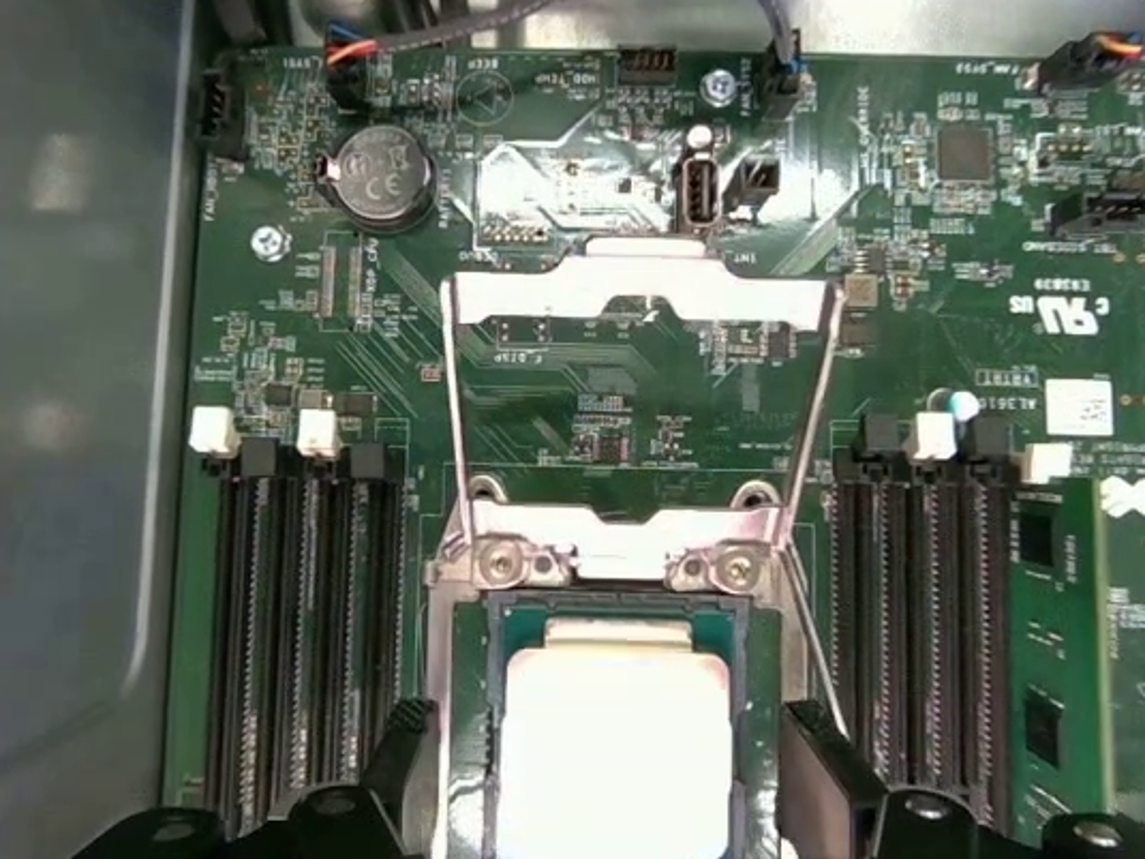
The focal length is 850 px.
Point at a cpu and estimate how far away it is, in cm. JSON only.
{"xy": [613, 733], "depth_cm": 16.1}
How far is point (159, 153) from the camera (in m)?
0.170
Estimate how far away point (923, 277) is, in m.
0.177
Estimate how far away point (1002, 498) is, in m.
0.164
